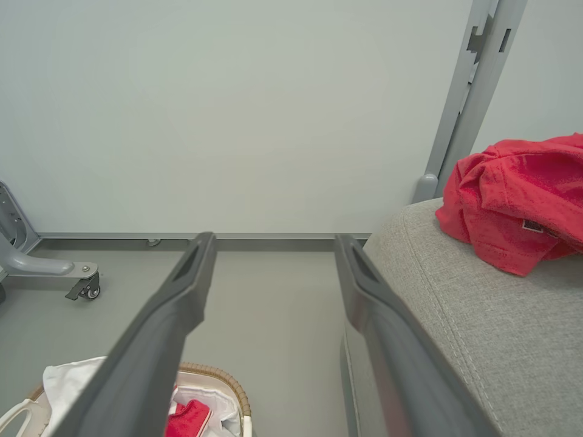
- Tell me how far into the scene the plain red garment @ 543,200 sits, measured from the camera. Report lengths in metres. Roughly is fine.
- 0.23 m
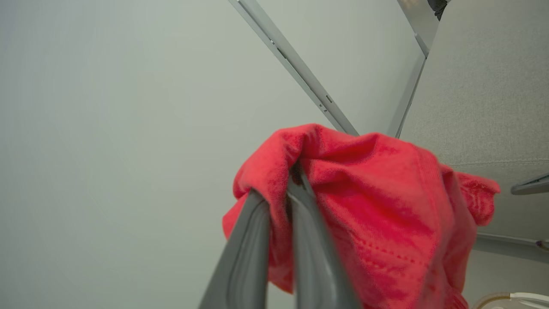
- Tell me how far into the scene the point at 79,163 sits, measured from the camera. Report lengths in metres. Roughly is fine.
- 0.38 m
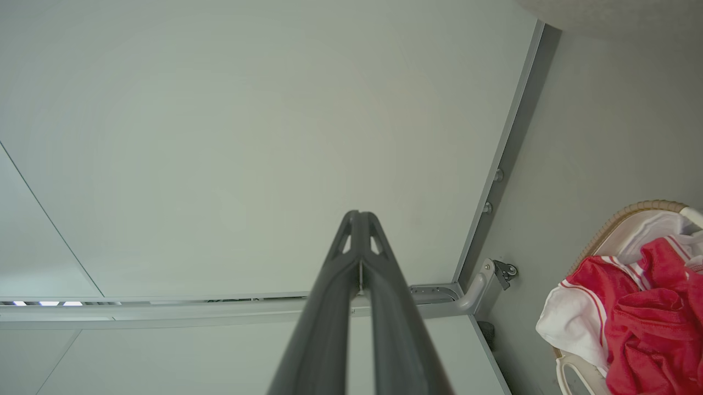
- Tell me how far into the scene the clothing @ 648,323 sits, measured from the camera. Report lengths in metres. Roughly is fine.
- 0.28 m
